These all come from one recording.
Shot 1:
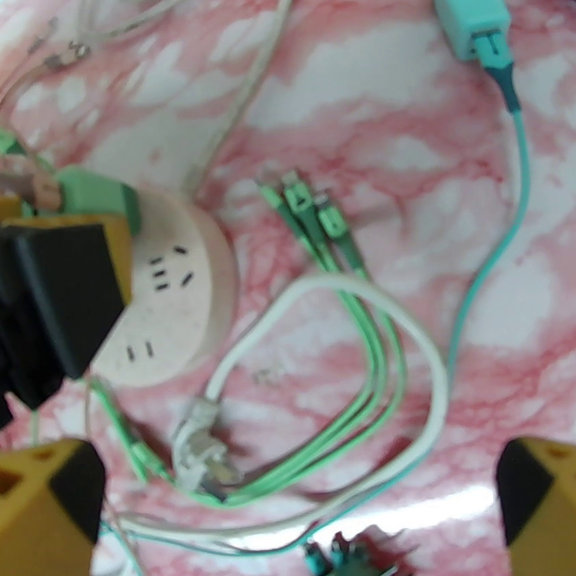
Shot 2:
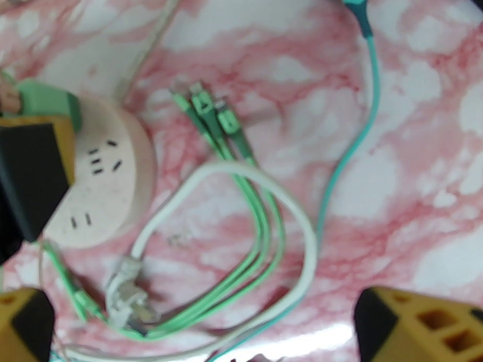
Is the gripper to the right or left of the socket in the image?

right

